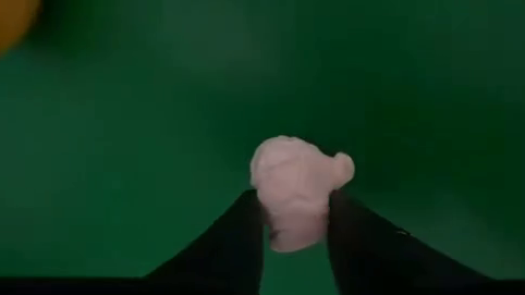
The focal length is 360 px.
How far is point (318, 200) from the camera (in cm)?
10.5
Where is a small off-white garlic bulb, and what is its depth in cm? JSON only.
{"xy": [295, 182], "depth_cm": 10.6}
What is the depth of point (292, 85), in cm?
11.6
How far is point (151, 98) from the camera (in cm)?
12.9
